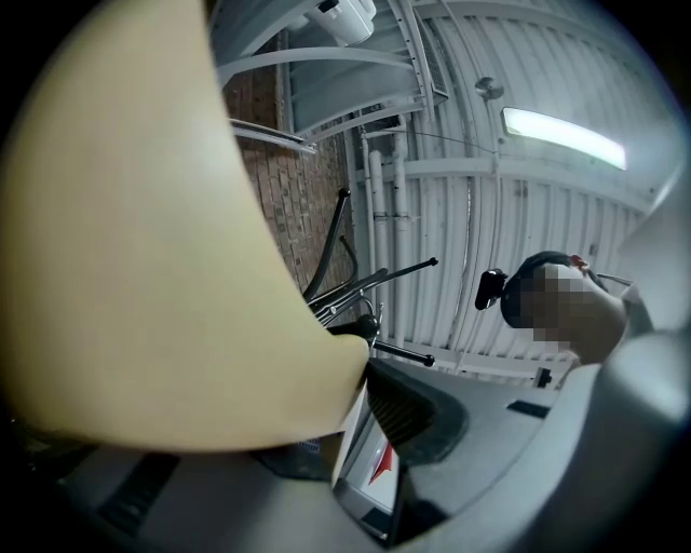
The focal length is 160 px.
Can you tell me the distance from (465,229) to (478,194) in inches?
12.36

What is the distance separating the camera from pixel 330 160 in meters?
0.981

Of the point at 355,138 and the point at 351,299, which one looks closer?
the point at 351,299

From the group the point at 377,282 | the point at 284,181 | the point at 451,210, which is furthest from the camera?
the point at 451,210

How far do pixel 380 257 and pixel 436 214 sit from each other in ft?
2.193

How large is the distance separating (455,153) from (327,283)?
4.939 feet

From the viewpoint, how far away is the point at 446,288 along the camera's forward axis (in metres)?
1.465

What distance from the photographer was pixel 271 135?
50.9 centimetres

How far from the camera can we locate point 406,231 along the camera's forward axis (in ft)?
3.724

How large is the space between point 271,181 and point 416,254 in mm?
1346

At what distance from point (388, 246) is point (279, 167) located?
0.932 metres

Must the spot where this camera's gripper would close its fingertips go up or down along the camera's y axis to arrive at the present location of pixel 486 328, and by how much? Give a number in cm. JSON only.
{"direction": "down", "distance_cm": 47.4}

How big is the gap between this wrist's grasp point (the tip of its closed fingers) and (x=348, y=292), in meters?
0.211

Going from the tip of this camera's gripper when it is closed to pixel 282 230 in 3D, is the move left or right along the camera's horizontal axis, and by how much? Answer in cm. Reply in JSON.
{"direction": "left", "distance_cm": 32.0}

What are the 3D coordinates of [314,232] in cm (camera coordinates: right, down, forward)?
(-19.1, -27.4, 94.5)

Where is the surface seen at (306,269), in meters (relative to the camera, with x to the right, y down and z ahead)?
(-0.232, -0.052, 0.915)

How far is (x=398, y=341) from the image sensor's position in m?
1.527

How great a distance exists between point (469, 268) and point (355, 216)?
1.129 meters

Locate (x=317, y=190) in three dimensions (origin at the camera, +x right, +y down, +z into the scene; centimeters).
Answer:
(-17.6, -54.2, 92.4)

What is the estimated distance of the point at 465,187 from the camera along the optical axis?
1087mm

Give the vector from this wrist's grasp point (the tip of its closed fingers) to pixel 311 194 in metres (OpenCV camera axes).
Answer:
(-0.214, -0.543, 0.772)

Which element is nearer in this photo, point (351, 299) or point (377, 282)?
point (351, 299)

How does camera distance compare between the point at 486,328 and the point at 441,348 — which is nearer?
the point at 486,328

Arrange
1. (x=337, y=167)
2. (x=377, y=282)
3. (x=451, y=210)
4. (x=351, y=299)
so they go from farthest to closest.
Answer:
1. (x=451, y=210)
2. (x=337, y=167)
3. (x=377, y=282)
4. (x=351, y=299)

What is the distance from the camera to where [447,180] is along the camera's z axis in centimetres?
113.3

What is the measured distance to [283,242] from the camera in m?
0.759

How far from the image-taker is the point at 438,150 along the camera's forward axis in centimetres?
107.4
